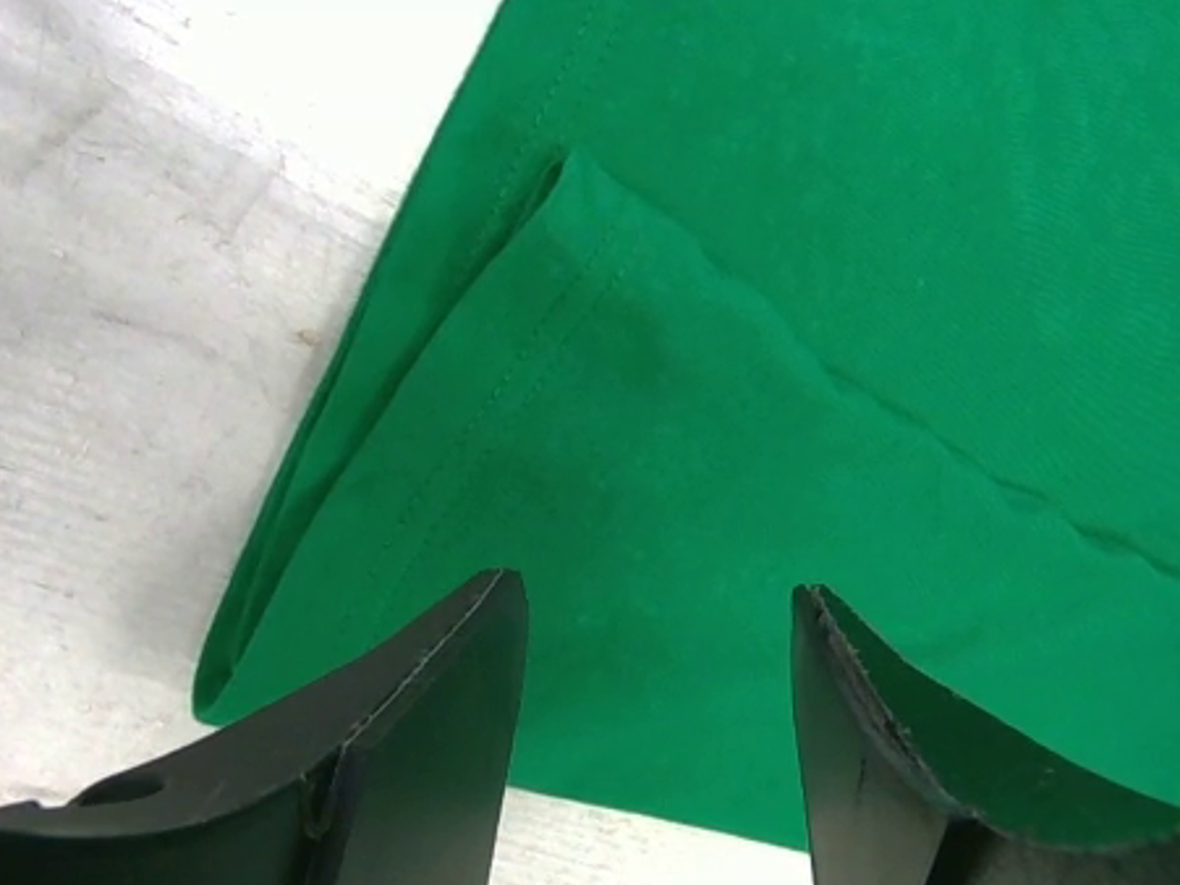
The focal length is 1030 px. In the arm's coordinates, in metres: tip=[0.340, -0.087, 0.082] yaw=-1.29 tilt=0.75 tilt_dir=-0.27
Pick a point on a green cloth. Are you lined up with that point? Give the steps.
Green cloth: at (1021, 252)
Spot straight below the gripper: (524, 494)
Error right in the image: about 0.122 m
Error up in the image: about 0.046 m
Image right, in the arm's axes = (cos(yaw), sin(yaw)) = (cos(-1.29), sin(-1.29)) = (0.277, -0.961)
Image up, in the arm's axes = (-sin(yaw), cos(yaw)) = (0.961, 0.277)
Move = error right * image right + error up * image up = 0.122 * (0.277, -0.961) + 0.046 * (0.961, 0.277) = (0.078, -0.104) m
New position = tip + move = (0.340, -0.087) + (0.078, -0.104) = (0.418, -0.191) m
Distance to move = sqrt(0.078^2 + (-0.104)^2) = 0.130 m
Lined up (within 0.02 m)? 0.130 >= 0.02, so no
